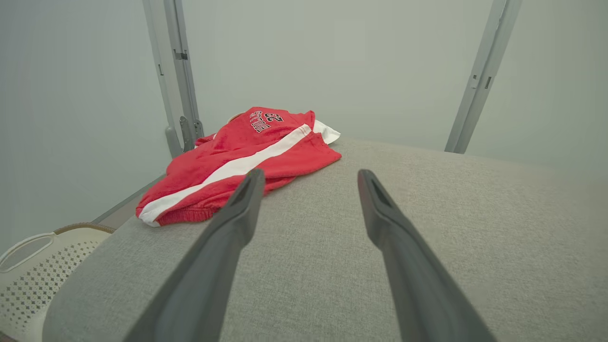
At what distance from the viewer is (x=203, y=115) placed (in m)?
0.835

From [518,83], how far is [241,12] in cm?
81.4

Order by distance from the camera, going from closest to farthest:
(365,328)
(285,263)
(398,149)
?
(365,328) < (285,263) < (398,149)

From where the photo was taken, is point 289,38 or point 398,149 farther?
point 289,38

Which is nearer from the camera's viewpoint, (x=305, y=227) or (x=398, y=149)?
(x=305, y=227)

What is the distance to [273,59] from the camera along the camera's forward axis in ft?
2.317

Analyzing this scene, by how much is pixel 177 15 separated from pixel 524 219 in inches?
37.56

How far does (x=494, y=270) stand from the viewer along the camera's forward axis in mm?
227

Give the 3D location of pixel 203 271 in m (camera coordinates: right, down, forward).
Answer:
(-0.028, 0.030, 0.063)

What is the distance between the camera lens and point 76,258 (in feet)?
1.505

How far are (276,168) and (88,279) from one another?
0.762 ft

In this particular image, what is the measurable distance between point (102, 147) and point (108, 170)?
64 mm

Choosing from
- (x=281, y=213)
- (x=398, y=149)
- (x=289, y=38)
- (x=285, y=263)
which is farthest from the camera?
(x=289, y=38)

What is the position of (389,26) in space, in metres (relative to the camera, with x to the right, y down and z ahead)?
(0.230, -0.372, 0.618)

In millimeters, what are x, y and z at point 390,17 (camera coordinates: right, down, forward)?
(232, -391, 609)

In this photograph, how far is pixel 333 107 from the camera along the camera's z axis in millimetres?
735

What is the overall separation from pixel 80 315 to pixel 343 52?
0.727 meters

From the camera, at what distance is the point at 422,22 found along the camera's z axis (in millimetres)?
601

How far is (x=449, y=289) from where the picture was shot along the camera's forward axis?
0.193 ft

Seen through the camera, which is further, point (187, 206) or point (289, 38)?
point (289, 38)

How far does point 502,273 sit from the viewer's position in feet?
0.732

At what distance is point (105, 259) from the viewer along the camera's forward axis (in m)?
0.226

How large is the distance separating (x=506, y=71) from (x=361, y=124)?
0.413 meters
